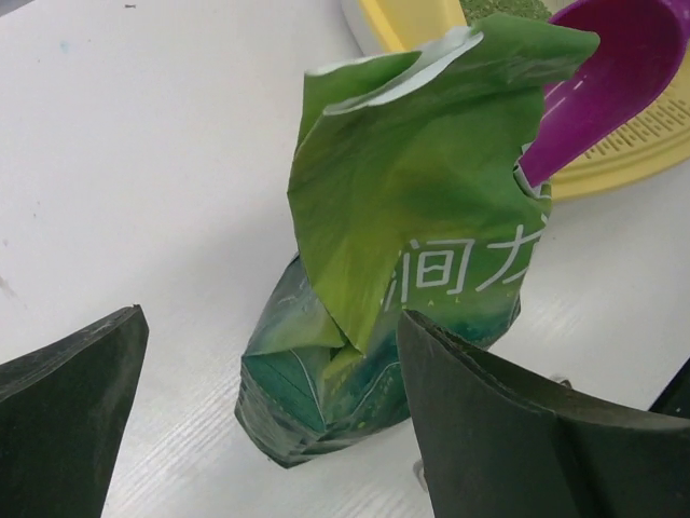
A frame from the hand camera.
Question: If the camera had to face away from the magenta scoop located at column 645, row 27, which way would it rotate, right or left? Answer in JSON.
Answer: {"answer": "left"}

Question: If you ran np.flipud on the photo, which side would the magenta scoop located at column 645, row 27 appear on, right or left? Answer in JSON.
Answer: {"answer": "right"}

